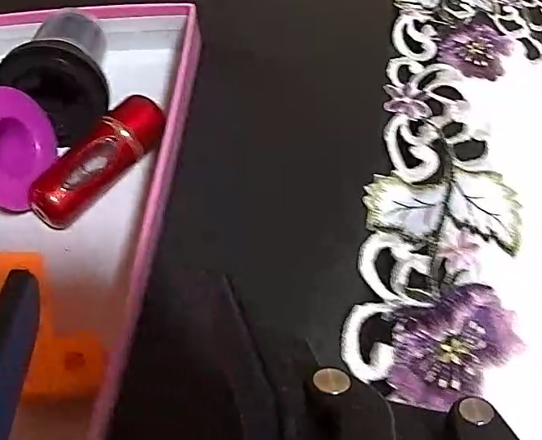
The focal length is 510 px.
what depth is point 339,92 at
26.8 cm

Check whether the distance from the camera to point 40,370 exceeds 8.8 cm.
Yes

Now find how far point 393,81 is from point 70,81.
17.5 cm

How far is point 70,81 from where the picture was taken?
20.8 cm

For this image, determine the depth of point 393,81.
27.3 cm

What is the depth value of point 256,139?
24.6 cm

